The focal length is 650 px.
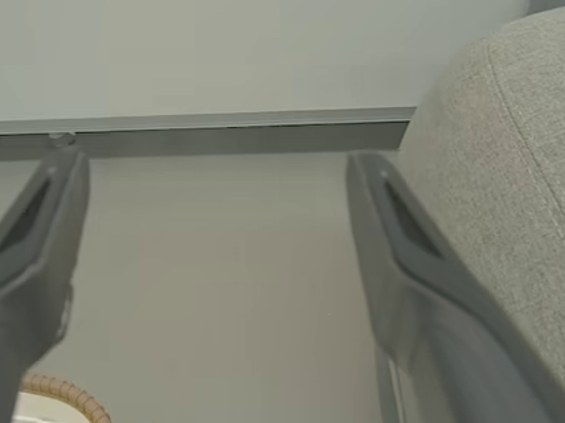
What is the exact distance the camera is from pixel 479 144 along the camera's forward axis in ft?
1.13

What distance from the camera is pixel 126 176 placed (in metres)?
0.78

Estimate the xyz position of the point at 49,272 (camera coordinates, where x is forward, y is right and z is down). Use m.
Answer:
(0.085, -0.031, 0.008)

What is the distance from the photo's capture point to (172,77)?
69.8 cm

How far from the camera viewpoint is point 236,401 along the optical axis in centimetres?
58.1

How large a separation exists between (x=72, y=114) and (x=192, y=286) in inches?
9.87

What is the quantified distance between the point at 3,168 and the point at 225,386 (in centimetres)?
41.6

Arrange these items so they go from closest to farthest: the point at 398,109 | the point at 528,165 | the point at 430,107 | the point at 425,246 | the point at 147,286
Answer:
the point at 425,246 → the point at 528,165 → the point at 430,107 → the point at 147,286 → the point at 398,109

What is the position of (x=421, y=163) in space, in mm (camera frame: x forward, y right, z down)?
(398, 81, -29)

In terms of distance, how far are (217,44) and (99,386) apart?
1.166ft

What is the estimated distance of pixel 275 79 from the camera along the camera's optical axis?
2.321ft

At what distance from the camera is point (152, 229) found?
0.72m

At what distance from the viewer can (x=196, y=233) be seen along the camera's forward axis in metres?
0.71

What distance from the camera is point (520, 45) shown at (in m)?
0.38

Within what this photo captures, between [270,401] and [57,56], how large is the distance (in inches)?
16.14

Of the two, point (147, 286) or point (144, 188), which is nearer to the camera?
point (147, 286)

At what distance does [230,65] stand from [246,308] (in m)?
0.26

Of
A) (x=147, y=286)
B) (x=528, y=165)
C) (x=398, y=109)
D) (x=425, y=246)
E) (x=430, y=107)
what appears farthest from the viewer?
(x=398, y=109)

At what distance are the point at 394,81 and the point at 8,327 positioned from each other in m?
0.68

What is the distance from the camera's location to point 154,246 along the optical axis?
69.7 cm

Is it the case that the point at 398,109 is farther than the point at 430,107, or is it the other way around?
the point at 398,109

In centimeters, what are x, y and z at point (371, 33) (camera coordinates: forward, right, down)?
(67.2, 9.2, -18.4)

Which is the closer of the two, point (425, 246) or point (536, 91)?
point (425, 246)
